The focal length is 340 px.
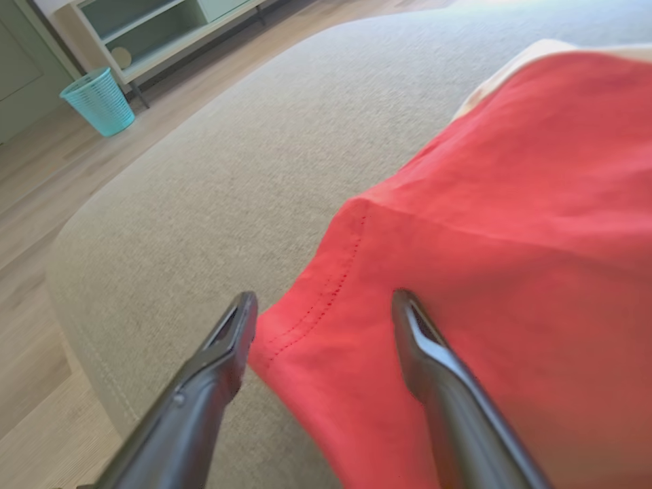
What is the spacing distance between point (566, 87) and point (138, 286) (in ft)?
0.77

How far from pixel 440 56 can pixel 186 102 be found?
5.288 ft

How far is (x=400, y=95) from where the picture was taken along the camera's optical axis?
9.50 inches

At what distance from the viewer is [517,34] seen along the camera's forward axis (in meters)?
0.25

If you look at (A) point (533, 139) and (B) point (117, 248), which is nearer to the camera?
(A) point (533, 139)

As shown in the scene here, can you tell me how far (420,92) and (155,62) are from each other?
6.279 ft

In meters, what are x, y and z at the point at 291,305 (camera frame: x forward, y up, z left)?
(0.120, -0.022, 0.012)

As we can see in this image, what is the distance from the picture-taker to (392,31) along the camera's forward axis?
0.36 metres

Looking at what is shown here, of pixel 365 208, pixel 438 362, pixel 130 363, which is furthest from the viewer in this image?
pixel 130 363

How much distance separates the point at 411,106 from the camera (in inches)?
8.86

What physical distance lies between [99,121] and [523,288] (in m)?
1.99

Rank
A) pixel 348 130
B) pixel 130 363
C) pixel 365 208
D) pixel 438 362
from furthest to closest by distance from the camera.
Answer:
pixel 348 130 → pixel 130 363 → pixel 365 208 → pixel 438 362

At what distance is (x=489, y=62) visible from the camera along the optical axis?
9.18 inches

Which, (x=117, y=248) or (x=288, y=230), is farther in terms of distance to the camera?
(x=117, y=248)

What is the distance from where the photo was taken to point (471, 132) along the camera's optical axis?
0.11 meters

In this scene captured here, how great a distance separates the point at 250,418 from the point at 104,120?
1.91 m

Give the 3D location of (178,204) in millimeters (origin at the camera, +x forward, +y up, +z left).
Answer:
(251, 30, 112)

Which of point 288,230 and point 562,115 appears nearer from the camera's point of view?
point 562,115

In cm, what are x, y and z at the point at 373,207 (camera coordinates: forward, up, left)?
(11.6, 1.3, -1.6)

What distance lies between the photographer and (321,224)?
179 mm

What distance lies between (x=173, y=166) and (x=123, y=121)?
167.8 centimetres

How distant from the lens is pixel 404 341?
8.6cm

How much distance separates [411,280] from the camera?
101mm
